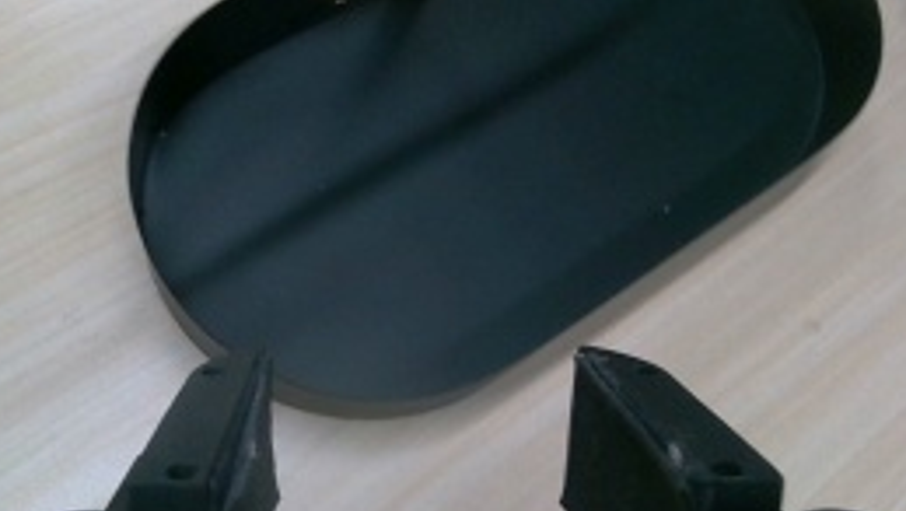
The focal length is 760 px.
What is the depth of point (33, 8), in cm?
27.6
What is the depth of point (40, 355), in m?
0.239
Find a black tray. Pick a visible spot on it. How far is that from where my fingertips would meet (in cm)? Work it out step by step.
Where the fingertips would meet: at (414, 411), depth ≈ 11.4 cm
Black tray: at (456, 124), depth ≈ 28.0 cm
Ahead = object depth - fingertip depth = 28.0 - 11.4 = 16.6 cm
Right of the fingertips ≈ 3.0 cm
Down from the fingertips ≈ -9.5 cm
Straight-line distance = √(ahead² + right² + down²) = √(16.6² + 3.0² + (-9.5)²) = 19.4 cm
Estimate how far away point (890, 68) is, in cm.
31.6
